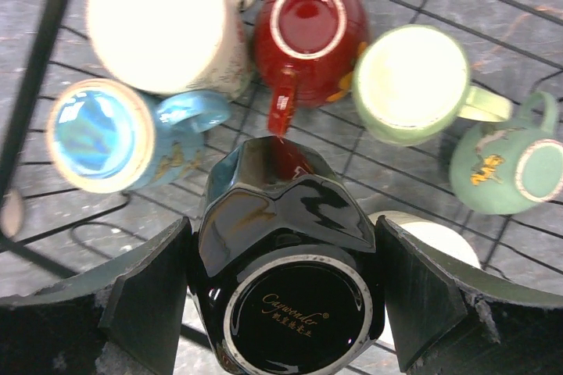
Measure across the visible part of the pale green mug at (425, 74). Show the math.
True size: about 7.8 cm
Edge pixels: (412, 24), (440, 131)
Size in pixels = sqrt((440 - 412)^2 + (131 - 24)^2) = 111 px
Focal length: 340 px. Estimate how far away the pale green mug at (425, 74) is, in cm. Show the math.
Depth = focal length * true size / size in pixels = 340 * 7.8 / 111 = 23.9 cm
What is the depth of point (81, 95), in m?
0.237
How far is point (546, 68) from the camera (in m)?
0.338
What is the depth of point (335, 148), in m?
0.357
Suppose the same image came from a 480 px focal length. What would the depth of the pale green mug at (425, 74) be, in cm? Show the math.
Depth = focal length * true size / size in pixels = 480 * 7.8 / 111 = 33.7 cm
